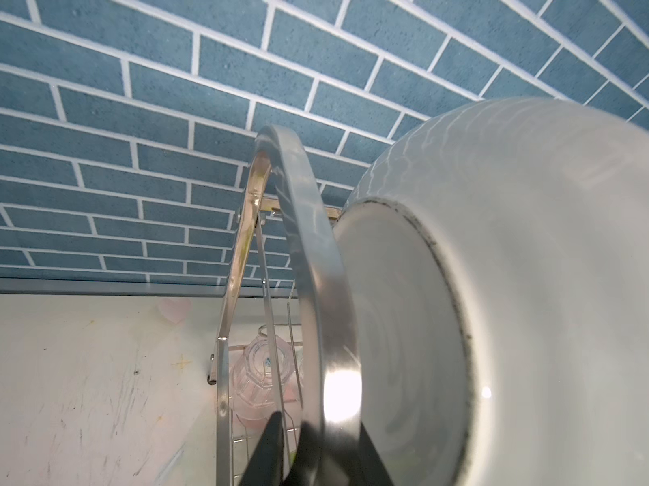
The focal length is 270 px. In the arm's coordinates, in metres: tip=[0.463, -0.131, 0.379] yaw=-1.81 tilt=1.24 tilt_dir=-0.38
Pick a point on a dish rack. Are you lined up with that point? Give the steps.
Dish rack: pixel (337, 458)
Going straight down, the gripper lands at: (310, 424)
Gap right in the picture ~ -0.002 m
Gap up in the picture ~ -0.013 m
Picture right, in the arm's axes = (cos(yaw), sin(yaw)) = (cos(-1.81), sin(-1.81)) = (-0.237, -0.972)
Picture up, in the arm's axes = (-sin(yaw), cos(yaw)) = (0.972, -0.237)
Move = gap right * picture right + gap up * picture up = -0.002 * (-0.237, -0.972) + (-0.013) * (0.972, -0.237) = (-0.012, 0.005) m
Goal = tip + move = (0.463, -0.131) + (-0.012, 0.005) = (0.451, -0.126) m
Length of the move = sqrt((-0.012)**2 + 0.005**2) = 0.013 m
Lined up (within 0.02 m)? 0.013 < 0.02, so yes
